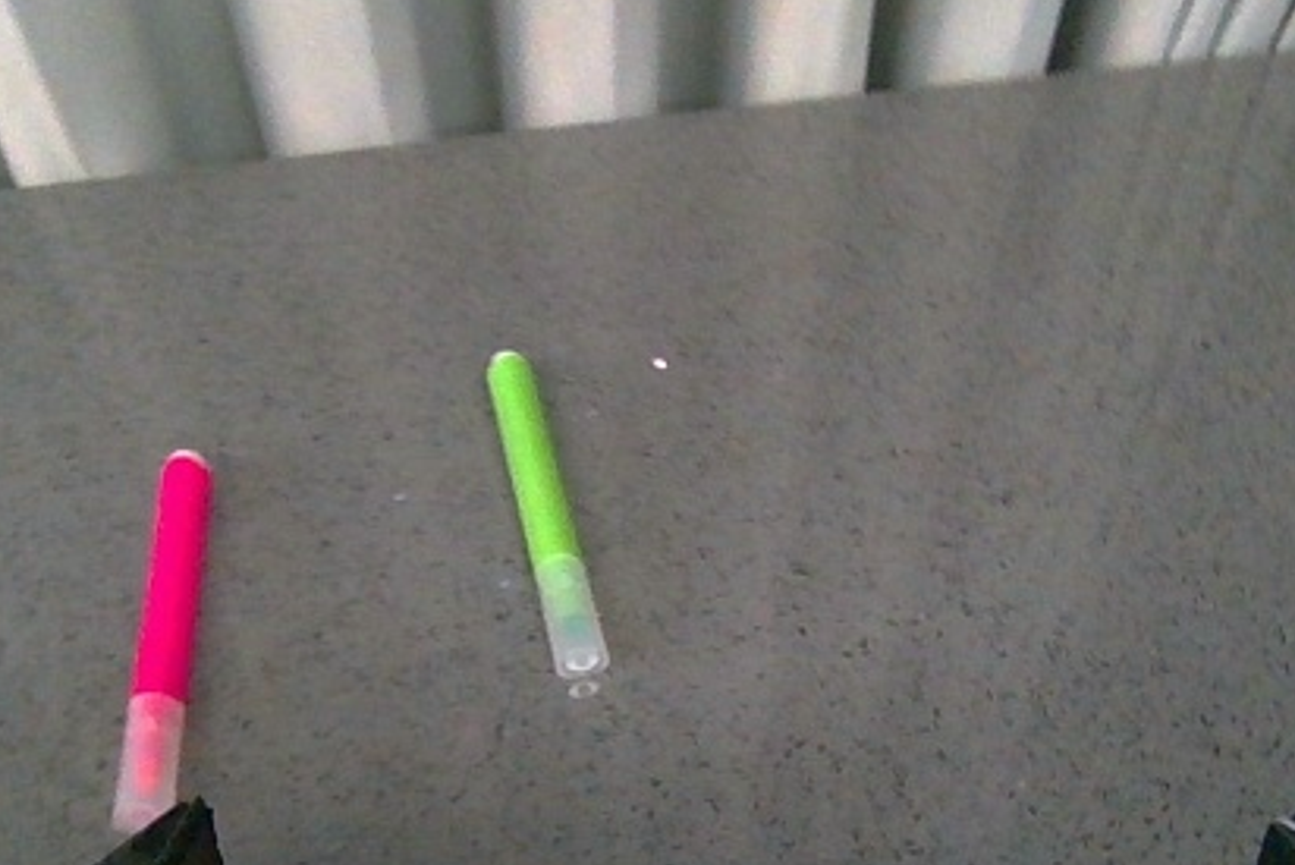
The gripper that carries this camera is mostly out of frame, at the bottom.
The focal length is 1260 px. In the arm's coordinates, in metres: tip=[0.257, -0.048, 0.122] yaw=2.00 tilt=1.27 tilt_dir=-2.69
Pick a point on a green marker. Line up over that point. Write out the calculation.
Green marker: pixel (513, 391)
Where the gripper would land: below the picture
Offset right in the picture ≈ -0.056 m
Offset up in the picture ≈ 0.280 m
Picture right, in the arm's axes = (cos(yaw), sin(yaw)) = (cos(2.00), sin(2.00)) = (-0.416, 0.909)
Picture up, in the arm's axes = (-sin(yaw), cos(yaw)) = (-0.909, -0.416)
Move = offset right × picture right + offset up × picture up = -0.056 × (-0.416, 0.909) + 0.280 × (-0.909, -0.416) = (-0.231, -0.167) m
Goal = tip + move = (0.257, -0.048) + (-0.231, -0.167) = (0.026, -0.215) m
Length of the move = √((-0.231)² + (-0.167)²) = 0.285 m
Lined up before the move (within 0.02 m)? 0.285 ≥ 0.02, so no
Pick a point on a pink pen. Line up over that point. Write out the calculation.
Pink pen: pixel (158, 703)
Where the gripper would land: below the picture
Offset right in the picture ≈ -0.146 m
Offset up in the picture ≈ 0.152 m
Picture right, in the arm's axes = (cos(yaw), sin(yaw)) = (cos(2.00), sin(2.00)) = (-0.416, 0.909)
Picture up, in the arm's axes = (-sin(yaw), cos(yaw)) = (-0.909, -0.416)
Move = offset right × picture right + offset up × picture up = -0.146 × (-0.416, 0.909) + 0.152 × (-0.909, -0.416) = (-0.077, -0.196) m
Goal = tip + move = (0.257, -0.048) + (-0.077, -0.196) = (0.180, -0.244) m
Length of the move = √((-0.077)² + (-0.196)²) = 0.211 m
Lined up before the move (within 0.02 m)? 0.211 ≥ 0.02, so no
